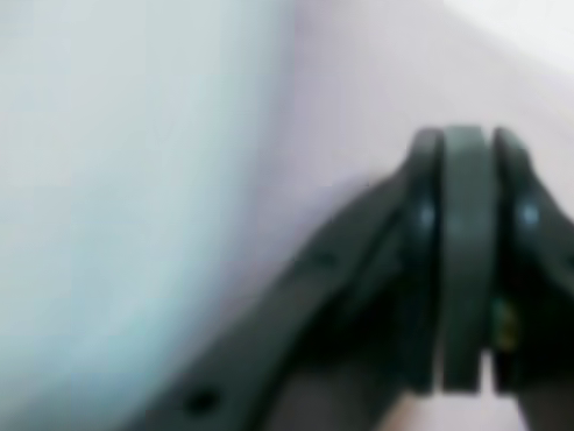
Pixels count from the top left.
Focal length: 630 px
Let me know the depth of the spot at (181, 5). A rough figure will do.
The depth of the spot at (181, 5) is 6 in.
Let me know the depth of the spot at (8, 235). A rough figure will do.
The depth of the spot at (8, 235) is 6 in.
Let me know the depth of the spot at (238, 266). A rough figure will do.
The depth of the spot at (238, 266) is 6 in.
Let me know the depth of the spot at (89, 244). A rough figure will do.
The depth of the spot at (89, 244) is 6 in.
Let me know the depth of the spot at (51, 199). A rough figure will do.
The depth of the spot at (51, 199) is 6 in.
